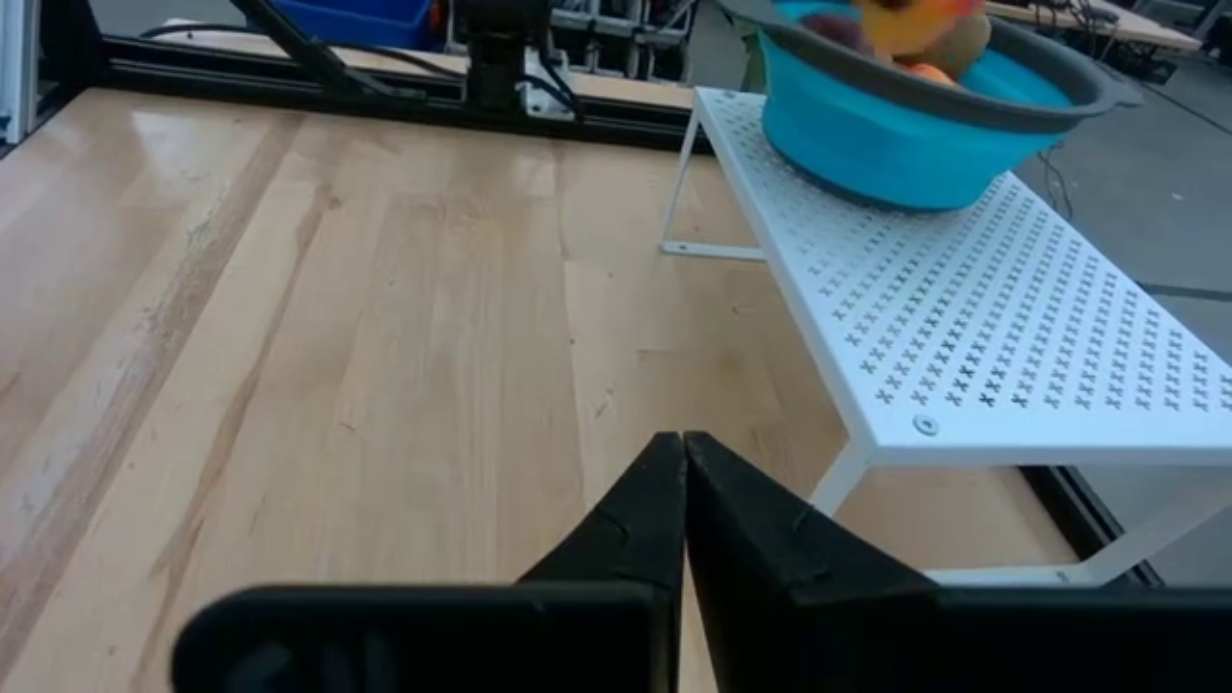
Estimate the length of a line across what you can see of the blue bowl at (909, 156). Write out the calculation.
True size ≈ 15.2 cm
Opposite edges: (762, 118), (1066, 128)
Size in the image = sqrt((1066 - 762)^2 + (128 - 118)^2) = 304 px
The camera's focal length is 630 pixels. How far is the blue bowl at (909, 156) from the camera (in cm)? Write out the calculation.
Depth = focal length * true size / size in the image = 630 * 15.2 / 304 = 31.5 cm
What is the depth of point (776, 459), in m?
0.39
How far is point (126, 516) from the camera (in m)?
0.29
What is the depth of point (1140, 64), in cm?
249.5
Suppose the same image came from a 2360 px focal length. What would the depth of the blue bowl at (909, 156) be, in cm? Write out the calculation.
Depth = focal length * true size / size in the image = 2360 * 15.2 / 304 = 118.0 cm
